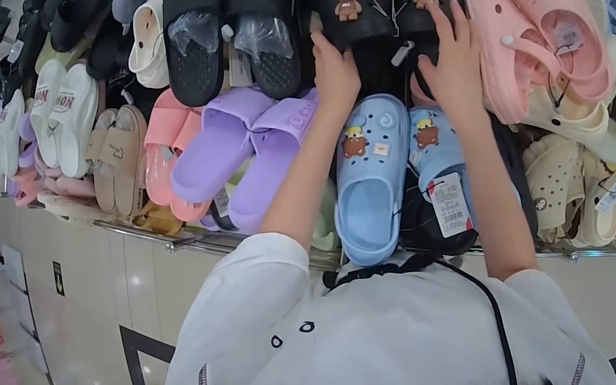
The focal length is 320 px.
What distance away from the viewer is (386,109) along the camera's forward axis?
1.347 ft

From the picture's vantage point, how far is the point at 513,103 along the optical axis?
0.30 metres

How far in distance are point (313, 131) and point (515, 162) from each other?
0.32 metres

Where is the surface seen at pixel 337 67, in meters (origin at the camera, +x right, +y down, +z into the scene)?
(0.038, -0.166, 0.393)

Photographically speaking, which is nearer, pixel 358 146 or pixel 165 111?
pixel 358 146

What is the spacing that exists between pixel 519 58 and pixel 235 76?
17.88 inches

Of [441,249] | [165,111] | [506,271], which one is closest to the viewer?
[506,271]

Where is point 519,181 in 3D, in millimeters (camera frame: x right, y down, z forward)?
(329, -15, 411)

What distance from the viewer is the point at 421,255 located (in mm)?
501

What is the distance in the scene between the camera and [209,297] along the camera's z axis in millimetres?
290

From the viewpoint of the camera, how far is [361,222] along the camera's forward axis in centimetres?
45.5

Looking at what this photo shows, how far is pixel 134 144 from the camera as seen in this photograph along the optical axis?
58.8 cm

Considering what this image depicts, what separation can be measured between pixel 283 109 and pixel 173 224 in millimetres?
459

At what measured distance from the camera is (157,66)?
49.8 centimetres

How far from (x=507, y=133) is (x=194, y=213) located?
22.60 inches

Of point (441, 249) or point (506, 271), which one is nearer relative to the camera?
point (506, 271)

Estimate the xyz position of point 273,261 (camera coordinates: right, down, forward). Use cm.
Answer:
(-3.6, 7.1, 31.8)

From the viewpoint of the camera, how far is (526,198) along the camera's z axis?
414 mm

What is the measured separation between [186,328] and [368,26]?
0.40 m

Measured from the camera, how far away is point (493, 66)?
0.31 metres

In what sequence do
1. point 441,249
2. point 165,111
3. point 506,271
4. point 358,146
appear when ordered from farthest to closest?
point 165,111 > point 441,249 > point 358,146 > point 506,271

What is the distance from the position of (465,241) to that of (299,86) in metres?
0.36

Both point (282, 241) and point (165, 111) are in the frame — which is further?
point (165, 111)
